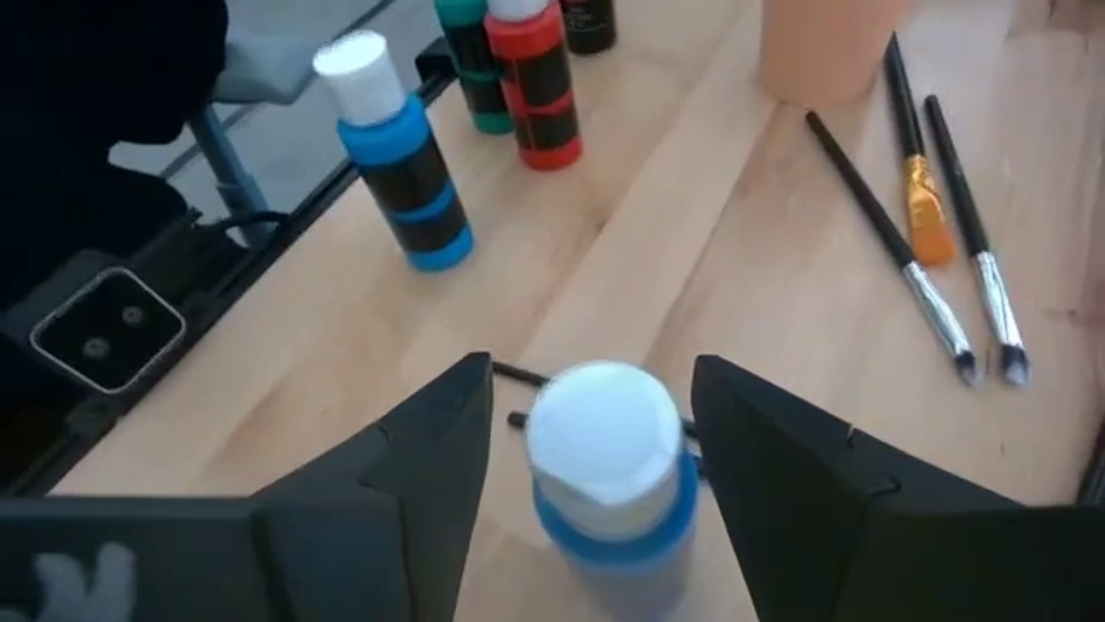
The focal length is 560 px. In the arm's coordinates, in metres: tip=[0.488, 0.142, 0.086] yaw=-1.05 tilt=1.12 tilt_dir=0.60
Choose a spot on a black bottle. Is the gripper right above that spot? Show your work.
Black bottle: pixel (599, 35)
Spot straight below the gripper: (602, 409)
Offset right in the image ~ 0.012 m
Offset up in the image ~ 0.294 m
Image right, in the arm's axes = (cos(yaw), sin(yaw)) = (cos(-1.05), sin(-1.05)) = (0.498, -0.867)
Image up, in the arm's axes = (-sin(yaw), cos(yaw)) = (0.867, 0.498)
Move = offset right * image right + offset up * image up = 0.012 * (0.498, -0.867) + 0.294 * (0.867, 0.498) = (0.261, 0.136) m
Target = tip + move = (0.488, 0.142) + (0.261, 0.136) = (0.749, 0.278) m
Length of the move = sqrt(0.261**2 + 0.136**2) = 0.294 m
Lined up (within 0.02 m)? 0.294 >= 0.02, so no
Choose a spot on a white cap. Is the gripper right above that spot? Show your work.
White cap: pixel (354, 68)
Spot straight below the gripper: (602, 409)
Offset right in the image ~ -0.075 m
Offset up in the image ~ 0.131 m
Image right, in the arm's axes = (cos(yaw), sin(yaw)) = (cos(-1.05), sin(-1.05)) = (0.498, -0.867)
Image up, in the arm's axes = (-sin(yaw), cos(yaw)) = (0.867, 0.498)
Move = offset right * image right + offset up * image up = -0.075 * (0.498, -0.867) + 0.131 * (0.867, 0.498) = (0.076, 0.130) m
Target = tip + move = (0.488, 0.142) + (0.076, 0.130) = (0.564, 0.272) m
Length of the move = sqrt(0.076**2 + 0.130**2) = 0.151 m
Lined up (within 0.02 m)? 0.151 >= 0.02, so no
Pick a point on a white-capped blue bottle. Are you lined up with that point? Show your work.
White-capped blue bottle: pixel (385, 130)
Spot straight below the gripper: (602, 409)
Offset right in the image ~ -0.072 m
Offset up in the image ~ 0.129 m
Image right, in the arm's axes = (cos(yaw), sin(yaw)) = (cos(-1.05), sin(-1.05)) = (0.498, -0.867)
Image up, in the arm's axes = (-sin(yaw), cos(yaw)) = (0.867, 0.498)
Move = offset right * image right + offset up * image up = -0.072 * (0.498, -0.867) + 0.129 * (0.867, 0.498) = (0.076, 0.127) m
Target = tip + move = (0.488, 0.142) + (0.076, 0.127) = (0.564, 0.269) m
Length of the move = sqrt(0.076**2 + 0.127**2) = 0.148 m
Lined up (within 0.02 m)? 0.148 >= 0.02, so no
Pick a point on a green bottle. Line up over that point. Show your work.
Green bottle: pixel (477, 68)
Spot straight below the gripper: (602, 409)
Offset right in the image ~ -0.052 m
Offset up in the image ~ 0.221 m
Image right, in the arm's axes = (cos(yaw), sin(yaw)) = (cos(-1.05), sin(-1.05)) = (0.498, -0.867)
Image up, in the arm's axes = (-sin(yaw), cos(yaw)) = (0.867, 0.498)
Move = offset right * image right + offset up * image up = -0.052 * (0.498, -0.867) + 0.221 * (0.867, 0.498) = (0.166, 0.155) m
Target = tip + move = (0.488, 0.142) + (0.166, 0.155) = (0.654, 0.297) m
Length of the move = sqrt(0.166**2 + 0.155**2) = 0.227 m
Lined up before the move (within 0.02 m)? 0.227 >= 0.02, so no
